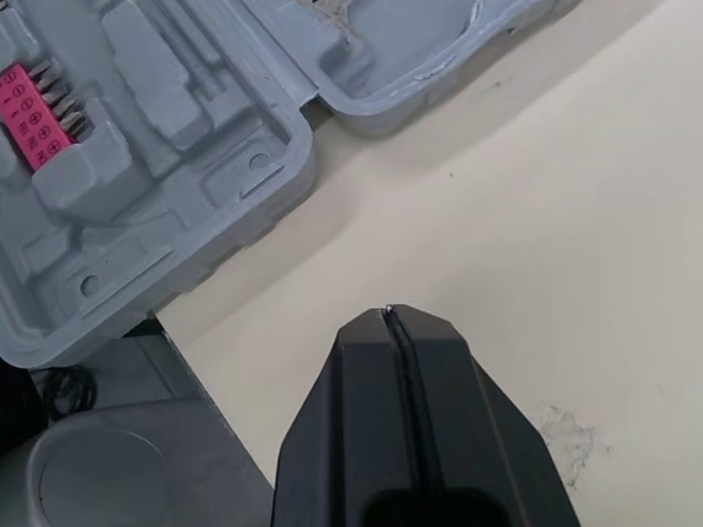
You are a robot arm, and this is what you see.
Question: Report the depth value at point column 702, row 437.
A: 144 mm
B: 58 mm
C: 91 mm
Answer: A

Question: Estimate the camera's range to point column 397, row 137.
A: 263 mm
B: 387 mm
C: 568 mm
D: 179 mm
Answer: D

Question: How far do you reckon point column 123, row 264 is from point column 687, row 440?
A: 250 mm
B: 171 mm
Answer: B

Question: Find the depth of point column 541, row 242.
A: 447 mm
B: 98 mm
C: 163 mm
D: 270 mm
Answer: C

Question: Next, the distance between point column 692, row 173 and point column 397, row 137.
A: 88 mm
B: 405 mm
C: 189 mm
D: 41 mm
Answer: A

